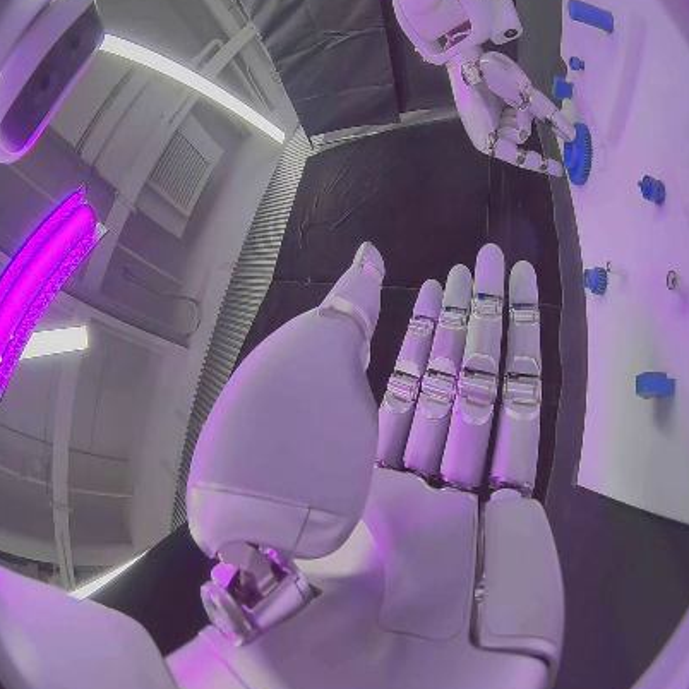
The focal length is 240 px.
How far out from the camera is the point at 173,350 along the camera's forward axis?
161.4 cm

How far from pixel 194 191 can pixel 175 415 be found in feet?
5.173

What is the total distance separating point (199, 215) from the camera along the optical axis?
1763 millimetres

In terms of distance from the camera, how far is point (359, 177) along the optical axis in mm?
1089

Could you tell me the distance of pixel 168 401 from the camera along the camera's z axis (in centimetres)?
153.8

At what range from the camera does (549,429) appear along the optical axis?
478 mm

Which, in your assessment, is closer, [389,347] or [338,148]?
[389,347]

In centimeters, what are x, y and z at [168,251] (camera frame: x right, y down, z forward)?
(-155.0, -63.8, 166.2)

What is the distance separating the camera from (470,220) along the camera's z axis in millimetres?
720

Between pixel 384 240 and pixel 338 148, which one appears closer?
pixel 384 240

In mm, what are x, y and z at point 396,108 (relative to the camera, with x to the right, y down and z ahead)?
(264, -985, 960)

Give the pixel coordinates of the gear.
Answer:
(576, 151)

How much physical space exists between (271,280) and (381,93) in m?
1.014

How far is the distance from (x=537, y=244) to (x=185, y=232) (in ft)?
7.938

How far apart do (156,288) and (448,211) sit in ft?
7.183

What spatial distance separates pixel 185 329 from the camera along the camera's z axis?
5.618 feet

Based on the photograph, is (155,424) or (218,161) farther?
(218,161)

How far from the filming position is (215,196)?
1.820m
